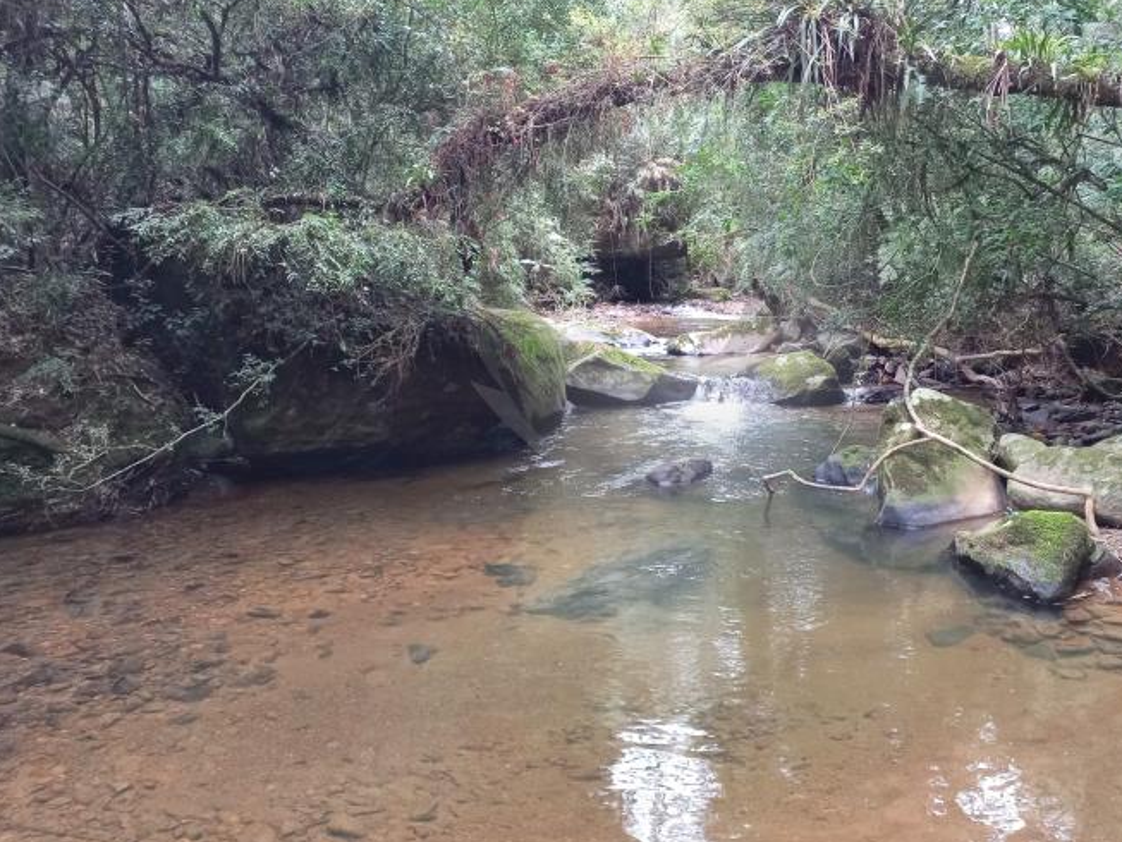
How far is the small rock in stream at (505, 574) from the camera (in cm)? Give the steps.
Edge pixels: (484, 573), (531, 573)
Actual size: about 31.0 cm
Apparent size = 531 - 484 = 47 px
Focal length: about 860 px
Depth = focal length * actual size / apparent size = 860 * 31.0 / 47 = 567.2 cm
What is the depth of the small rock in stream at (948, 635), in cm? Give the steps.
Edge pixels: (928, 641), (975, 628)
Actual size: about 26.4 cm
Apparent size = sqrt((975 - 928)^2 + (641 - 628)^2) = 49 px
Depth = focal length * actual size / apparent size = 860 * 26.4 / 49 = 463.3 cm
